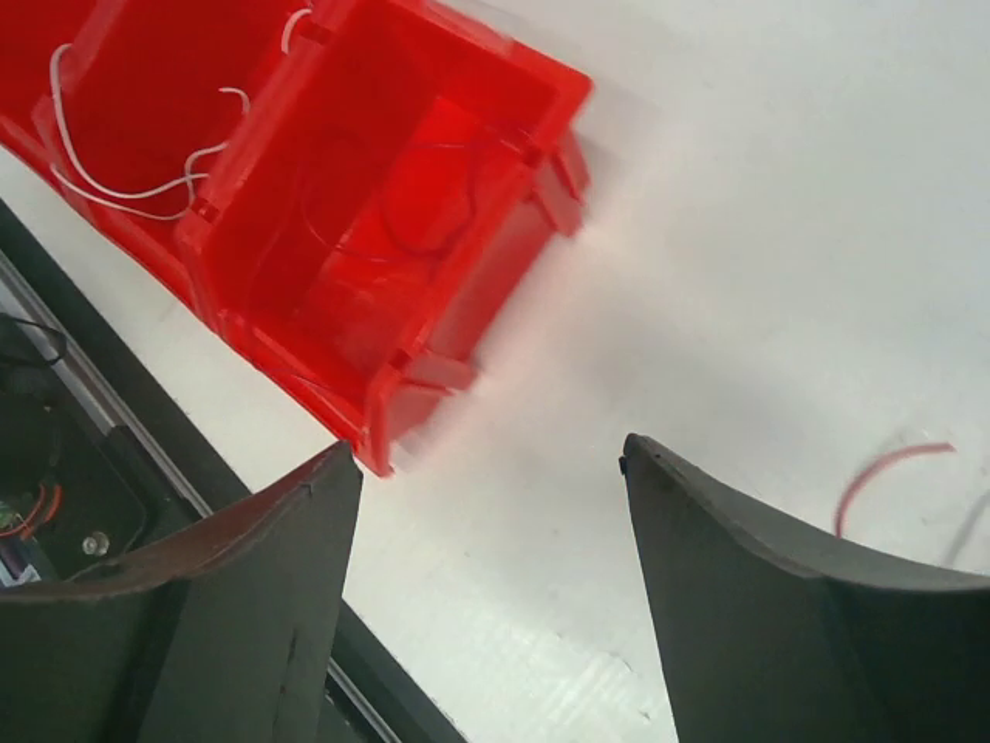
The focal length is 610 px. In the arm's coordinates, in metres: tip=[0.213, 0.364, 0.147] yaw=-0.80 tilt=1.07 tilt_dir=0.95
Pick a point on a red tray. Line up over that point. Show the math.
Red tray: pixel (399, 169)
Spot straight below the gripper: (584, 462)
Error right in the picture ~ -0.095 m
Error up in the picture ~ 0.156 m
Picture right, in the arm's axes = (cos(yaw), sin(yaw)) = (cos(-0.80), sin(-0.80)) = (0.697, -0.717)
Picture up, in the arm's axes = (-sin(yaw), cos(yaw)) = (0.717, 0.697)
Move = error right * picture right + error up * picture up = -0.095 * (0.697, -0.717) + 0.156 * (0.717, 0.697) = (0.046, 0.177) m
Target = tip + move = (0.213, 0.364) + (0.046, 0.177) = (0.259, 0.541) m
Length of the move = sqrt(0.046**2 + 0.177**2) = 0.183 m
Lined up before moving (within 0.02 m)? 0.183 >= 0.02, so no
